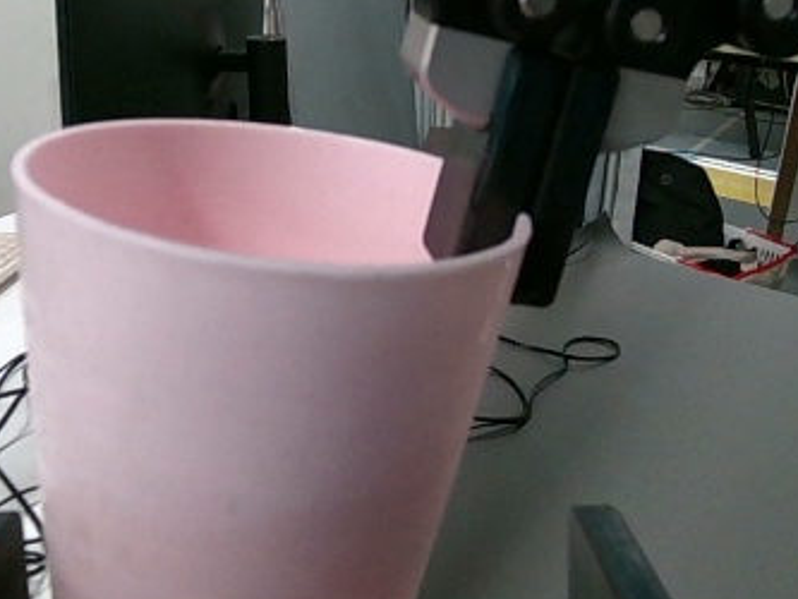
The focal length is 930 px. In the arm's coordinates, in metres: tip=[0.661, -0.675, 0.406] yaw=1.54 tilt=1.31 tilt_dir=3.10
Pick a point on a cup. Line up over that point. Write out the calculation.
Cup: pixel (260, 497)
Where the gripper would land: (302, 590)
Gap right in the picture ~ -0.007 m
Gap up in the picture ~ -0.006 m (measured parallel to the ground, though from here the point appears above the landing spot)
Picture right, in the arm's axes = (cos(yaw), sin(yaw)) = (cos(1.54), sin(1.54)) = (0.031, 1.000)
Picture up, in the arm's axes = (-sin(yaw), cos(yaw)) = (-1.000, 0.031)
Move = gap right * picture right + gap up * picture up = -0.007 * (0.031, 1.000) + (-0.006) * (-1.000, 0.031) = (0.006, -0.007) m
Goal = tip + move = (0.661, -0.675) + (0.006, -0.007) = (0.667, -0.682) m
Length of the move = sqrt(0.006**2 + (-0.007)**2) = 0.009 m
Lined up already (within 0.02 m)? 0.009 < 0.02, so yes
